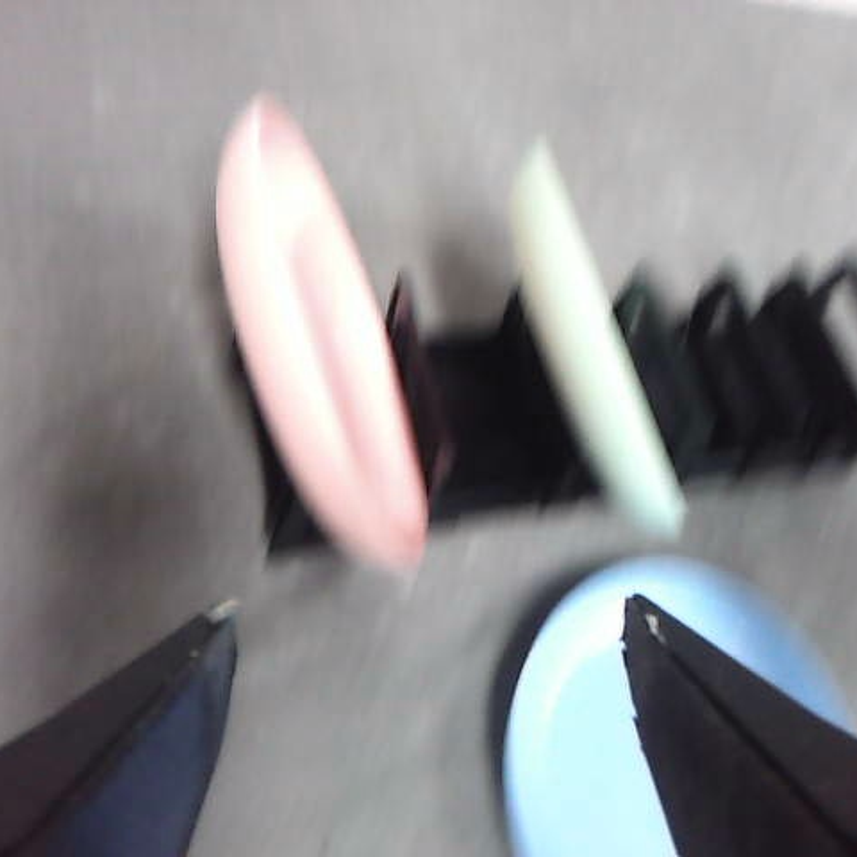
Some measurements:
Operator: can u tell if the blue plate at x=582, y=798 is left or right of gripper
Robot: right
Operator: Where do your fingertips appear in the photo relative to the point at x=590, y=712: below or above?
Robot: above
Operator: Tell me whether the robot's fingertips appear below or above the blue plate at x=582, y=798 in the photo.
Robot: above
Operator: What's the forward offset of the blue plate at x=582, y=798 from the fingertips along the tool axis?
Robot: 21 centimetres
